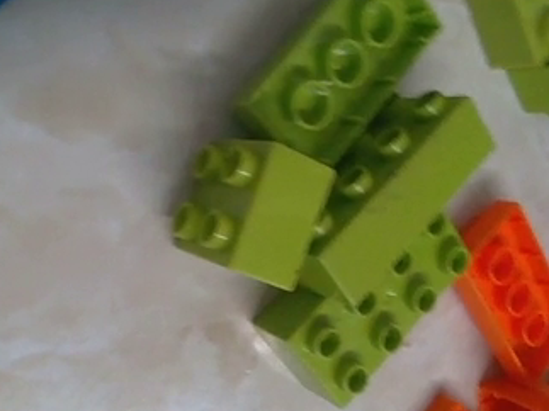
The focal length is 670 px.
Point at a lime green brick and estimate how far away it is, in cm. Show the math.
Position in the image: (247, 219)
Edges: (227, 268), (275, 142)
Size in pixels = sqrt((275 - 227)^2 + (268 - 142)^2) = 135 px
Physical size: about 3.1 cm
Depth = focal length * physical size / size in pixels = 670 * 3.1 / 135 = 15.4 cm
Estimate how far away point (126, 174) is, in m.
0.173
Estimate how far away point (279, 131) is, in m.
0.180
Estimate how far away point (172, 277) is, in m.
0.183
